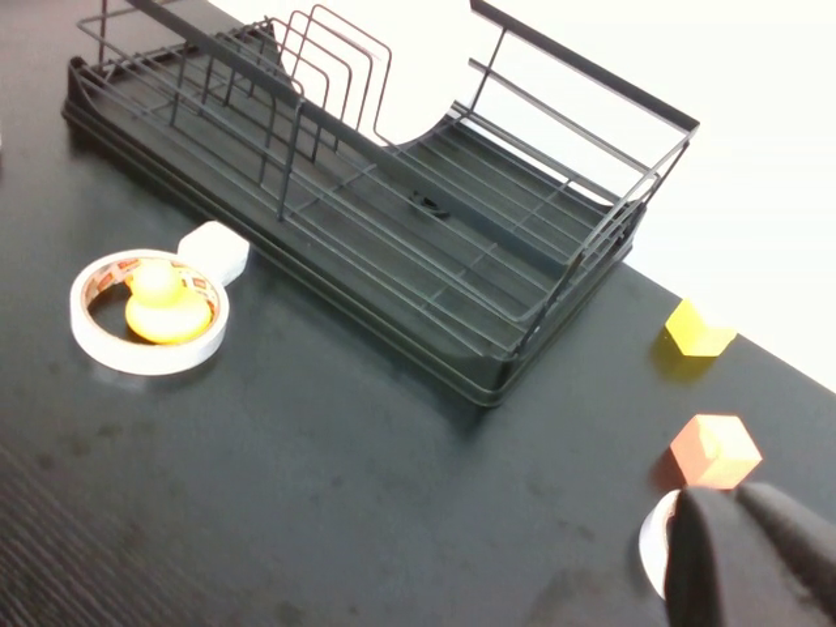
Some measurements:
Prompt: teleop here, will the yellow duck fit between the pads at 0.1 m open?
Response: Yep

